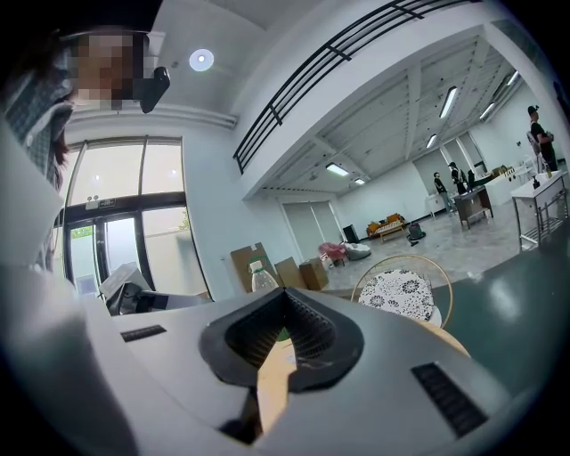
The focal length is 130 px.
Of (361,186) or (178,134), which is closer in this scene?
(178,134)

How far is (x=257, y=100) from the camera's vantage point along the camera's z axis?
7.573 feet

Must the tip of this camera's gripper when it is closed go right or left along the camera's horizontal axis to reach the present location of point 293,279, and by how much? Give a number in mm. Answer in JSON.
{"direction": "right", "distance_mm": 196}

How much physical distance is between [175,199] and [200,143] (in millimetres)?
1505

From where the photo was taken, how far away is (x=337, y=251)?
12.990 feet

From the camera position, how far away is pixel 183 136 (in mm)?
2372

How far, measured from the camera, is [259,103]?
2.30 meters

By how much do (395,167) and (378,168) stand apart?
35.32 inches

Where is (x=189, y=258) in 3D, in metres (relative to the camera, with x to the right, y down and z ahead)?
(-1.768, 0.648, 2.149)

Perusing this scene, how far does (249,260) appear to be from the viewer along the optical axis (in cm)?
228.9

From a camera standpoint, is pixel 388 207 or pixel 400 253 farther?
pixel 388 207

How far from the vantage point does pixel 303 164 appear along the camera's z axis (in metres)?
2.77

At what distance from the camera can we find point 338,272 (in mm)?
3384

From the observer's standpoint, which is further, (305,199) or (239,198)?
(305,199)

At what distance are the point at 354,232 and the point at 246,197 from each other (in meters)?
4.58

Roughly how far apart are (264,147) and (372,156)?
3.10 m

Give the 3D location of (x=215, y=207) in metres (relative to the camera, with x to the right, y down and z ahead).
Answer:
(-1.343, -0.303, 2.415)

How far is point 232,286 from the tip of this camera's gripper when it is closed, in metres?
2.44

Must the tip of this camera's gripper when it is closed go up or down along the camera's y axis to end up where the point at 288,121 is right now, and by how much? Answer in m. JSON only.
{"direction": "up", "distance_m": 1.524}

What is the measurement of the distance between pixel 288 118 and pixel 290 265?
9.424 ft

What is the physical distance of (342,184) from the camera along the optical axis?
16.436ft

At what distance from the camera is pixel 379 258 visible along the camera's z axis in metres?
2.96

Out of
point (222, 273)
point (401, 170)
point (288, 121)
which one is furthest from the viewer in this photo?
point (401, 170)

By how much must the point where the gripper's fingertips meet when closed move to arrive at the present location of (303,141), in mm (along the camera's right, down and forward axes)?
(261, -1209, 1603)

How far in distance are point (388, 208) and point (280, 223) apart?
456.2cm

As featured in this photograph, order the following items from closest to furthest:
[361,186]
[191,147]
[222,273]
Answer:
[222,273]
[191,147]
[361,186]

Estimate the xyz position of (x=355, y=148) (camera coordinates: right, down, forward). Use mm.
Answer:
(1623, -1733, 2657)
